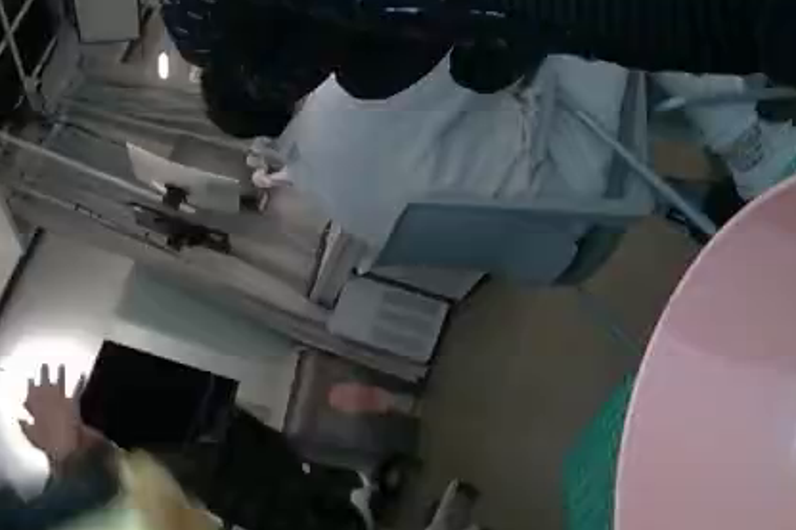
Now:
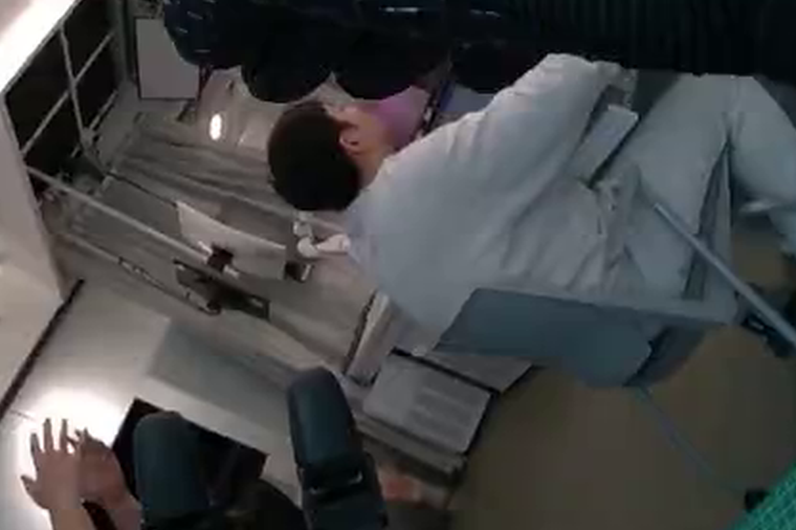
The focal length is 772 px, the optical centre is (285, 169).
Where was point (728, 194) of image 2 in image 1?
[644, 94]
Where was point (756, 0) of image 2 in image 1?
on the gripper
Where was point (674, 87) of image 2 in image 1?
out of view
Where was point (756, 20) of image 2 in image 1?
on the gripper
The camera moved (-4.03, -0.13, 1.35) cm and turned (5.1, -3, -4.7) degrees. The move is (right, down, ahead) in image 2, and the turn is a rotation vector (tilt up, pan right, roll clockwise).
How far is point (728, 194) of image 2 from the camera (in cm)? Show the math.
In image 1: (644, 94)
Lens distortion: small
With the camera's turn undone = (644, 94) rotated by (-5.1, 3, 4.7) degrees = (695, 194)
Disparity in x = 695 − 728 = -33 px
Pixels from centre = 695 − 285 = 410 px
Depth = (focal length × move right − pixels from centre × move ahead) ÷ disparity = (772 × (-4.03) − 410 × 1.35) ÷ (-33) = (-3111.16 − 553.5) ÷ (-33) = -3664.66 ÷ (-33) = 111.1 cm
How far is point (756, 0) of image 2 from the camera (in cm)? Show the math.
In image 1: it moves with the camera, so can't triangulate
Depth by eye ≈ 5.8 cm
